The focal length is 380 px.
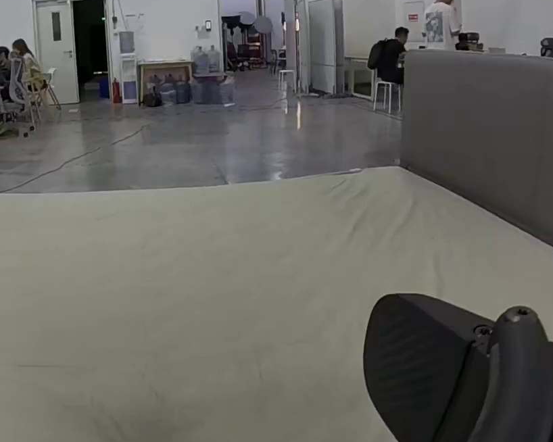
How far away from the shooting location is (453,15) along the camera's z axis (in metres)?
4.033

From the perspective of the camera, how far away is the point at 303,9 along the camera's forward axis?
682.1cm

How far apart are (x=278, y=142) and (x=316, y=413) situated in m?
3.710

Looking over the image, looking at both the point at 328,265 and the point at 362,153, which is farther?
the point at 362,153

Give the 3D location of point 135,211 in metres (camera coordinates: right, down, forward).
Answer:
(-0.465, -0.023, 1.236)

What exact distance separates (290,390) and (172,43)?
6797 millimetres

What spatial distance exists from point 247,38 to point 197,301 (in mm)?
7539

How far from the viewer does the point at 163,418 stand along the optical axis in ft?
1.839

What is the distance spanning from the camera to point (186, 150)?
3709 millimetres

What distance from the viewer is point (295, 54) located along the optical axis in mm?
7197

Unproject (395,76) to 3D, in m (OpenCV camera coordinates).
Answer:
(1.823, -1.949, 5.305)

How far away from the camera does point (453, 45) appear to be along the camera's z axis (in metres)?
4.184

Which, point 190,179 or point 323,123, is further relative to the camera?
point 323,123

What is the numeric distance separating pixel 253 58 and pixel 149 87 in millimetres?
2617

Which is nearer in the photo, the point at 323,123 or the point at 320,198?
the point at 320,198

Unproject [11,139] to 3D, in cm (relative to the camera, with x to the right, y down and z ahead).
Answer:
(-313.7, -85.4, 376.9)

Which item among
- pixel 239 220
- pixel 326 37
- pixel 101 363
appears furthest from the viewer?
pixel 326 37

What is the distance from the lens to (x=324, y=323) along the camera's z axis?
81.0 cm

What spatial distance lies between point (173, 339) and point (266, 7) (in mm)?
7894

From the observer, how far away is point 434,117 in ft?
4.731

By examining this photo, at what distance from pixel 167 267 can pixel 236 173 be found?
2.250m

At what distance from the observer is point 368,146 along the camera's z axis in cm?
399.3

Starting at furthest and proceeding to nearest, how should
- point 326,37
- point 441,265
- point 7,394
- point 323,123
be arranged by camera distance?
1. point 326,37
2. point 323,123
3. point 441,265
4. point 7,394
